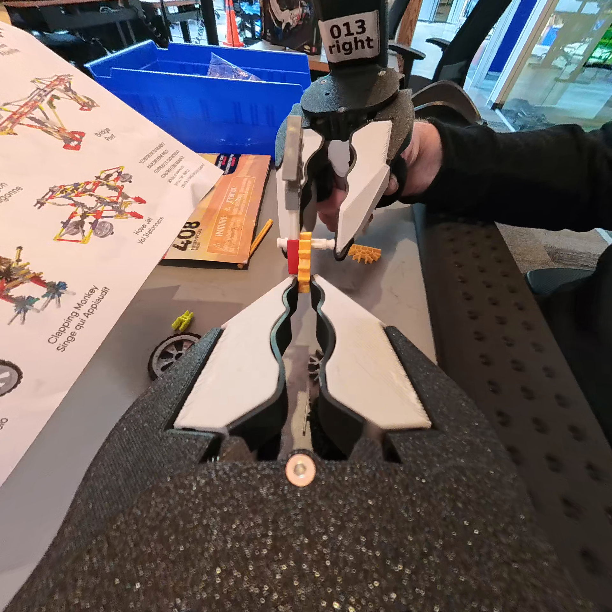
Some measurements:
Input: How far back from the lens is the surface at (375, 94) in cm? Return JSON.
Output: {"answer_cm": 17.9}
Input: Which is the more distant of the surface at (176, 256) and the surface at (23, 546)? Return JSON.
Output: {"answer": "surface at (176, 256)"}
Input: what depth is the surface at (201, 178) at
Report lengths in cm. Return JSON.
Output: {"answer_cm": 15.7}
Input: Please tell me whether the surface at (284, 80) or the surface at (268, 15) is farther from the camera. Return JSON.
Output: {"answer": "surface at (268, 15)"}
Input: depth of the surface at (72, 144)
Report lengths in cm. Return JSON.
Output: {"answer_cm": 11.9}
Input: I'd like to know the distance between the surface at (268, 15) and the surface at (375, 94). Report lengths in cm. Return JSON.
Output: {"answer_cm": 182.6}
